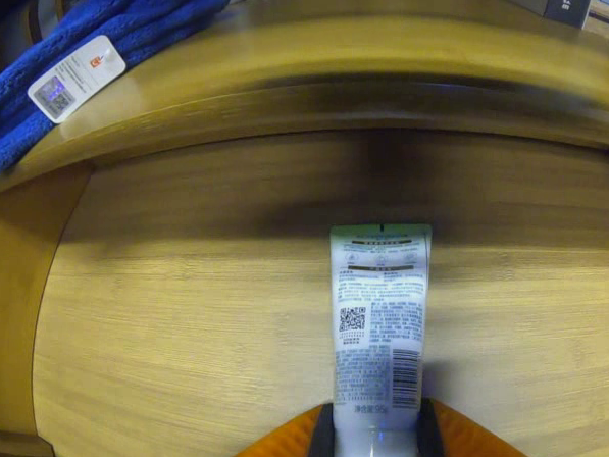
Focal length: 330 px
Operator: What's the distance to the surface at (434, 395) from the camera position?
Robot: 0.132 m
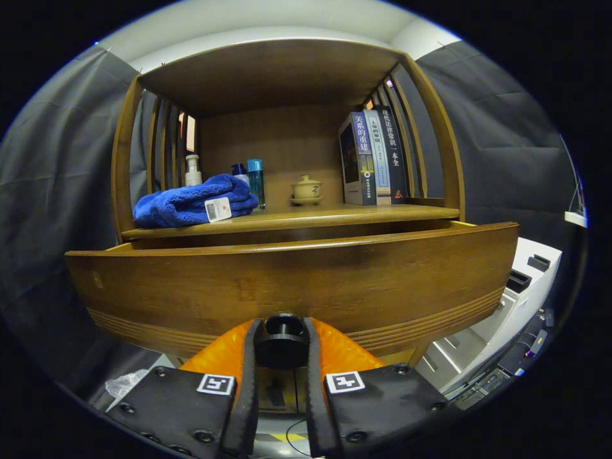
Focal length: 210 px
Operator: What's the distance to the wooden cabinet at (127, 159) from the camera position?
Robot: 0.250 m
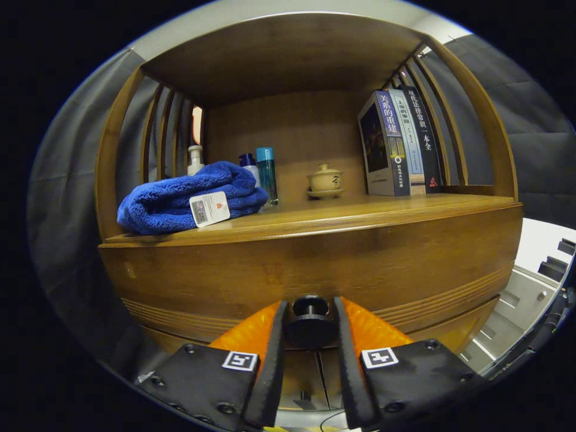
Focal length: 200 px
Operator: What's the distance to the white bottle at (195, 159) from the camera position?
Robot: 0.422 m
